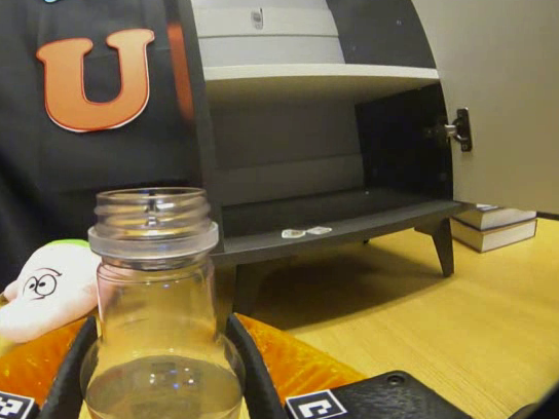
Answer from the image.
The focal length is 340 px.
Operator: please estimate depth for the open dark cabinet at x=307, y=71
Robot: 31.1 centimeters.
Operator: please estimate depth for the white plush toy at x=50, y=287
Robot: 31.6 centimeters.
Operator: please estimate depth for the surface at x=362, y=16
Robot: 51.4 centimeters.
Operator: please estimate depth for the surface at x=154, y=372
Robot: 8.7 centimeters.
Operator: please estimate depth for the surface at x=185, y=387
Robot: 8.8 centimeters.
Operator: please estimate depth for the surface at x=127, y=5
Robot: 61.8 centimeters.
